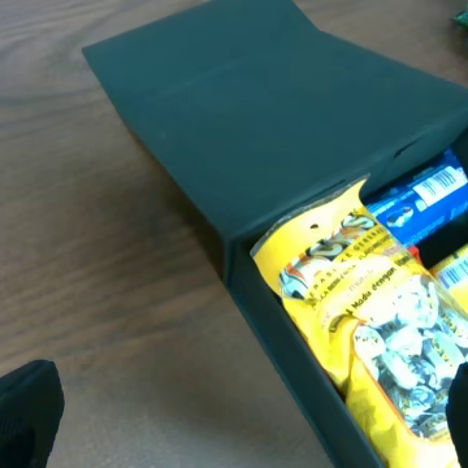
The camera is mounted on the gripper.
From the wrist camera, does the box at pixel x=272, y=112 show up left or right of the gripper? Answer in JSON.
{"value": "right"}
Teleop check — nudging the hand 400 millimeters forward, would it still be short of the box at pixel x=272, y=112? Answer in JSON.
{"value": false}
